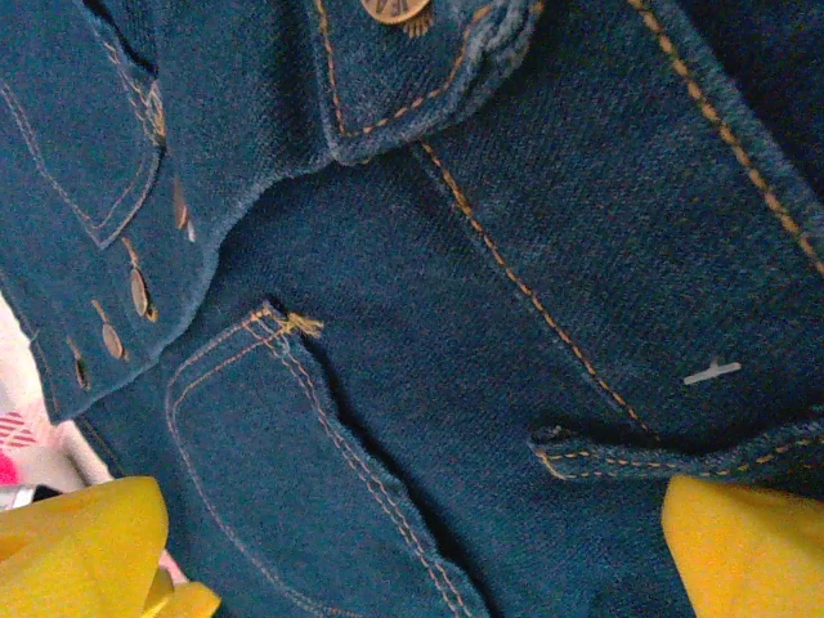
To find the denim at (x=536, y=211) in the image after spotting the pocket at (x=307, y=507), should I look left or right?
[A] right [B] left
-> A
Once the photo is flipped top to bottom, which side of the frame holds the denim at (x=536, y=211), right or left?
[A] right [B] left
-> A
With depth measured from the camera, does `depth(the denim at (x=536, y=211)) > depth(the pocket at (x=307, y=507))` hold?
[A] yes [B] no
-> B
